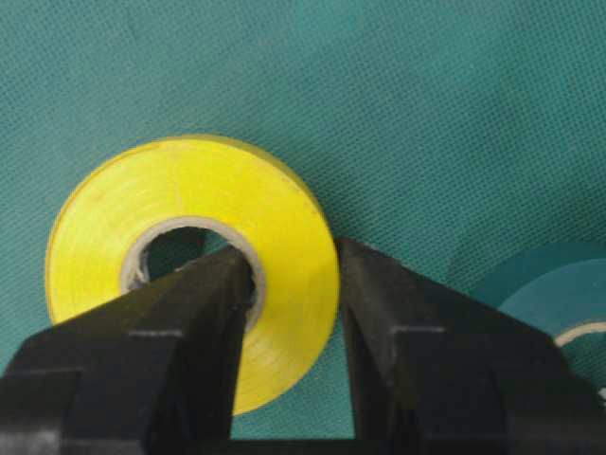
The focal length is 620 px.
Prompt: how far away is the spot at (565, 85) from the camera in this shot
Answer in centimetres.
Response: 16.6 centimetres

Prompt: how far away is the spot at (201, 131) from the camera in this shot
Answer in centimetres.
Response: 16.7 centimetres

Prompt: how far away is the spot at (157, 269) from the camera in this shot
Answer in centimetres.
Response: 16.5 centimetres

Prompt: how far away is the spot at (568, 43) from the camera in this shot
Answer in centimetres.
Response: 16.4 centimetres

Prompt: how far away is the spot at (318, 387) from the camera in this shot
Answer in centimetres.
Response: 18.2 centimetres

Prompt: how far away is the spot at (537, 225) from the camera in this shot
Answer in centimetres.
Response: 17.4 centimetres

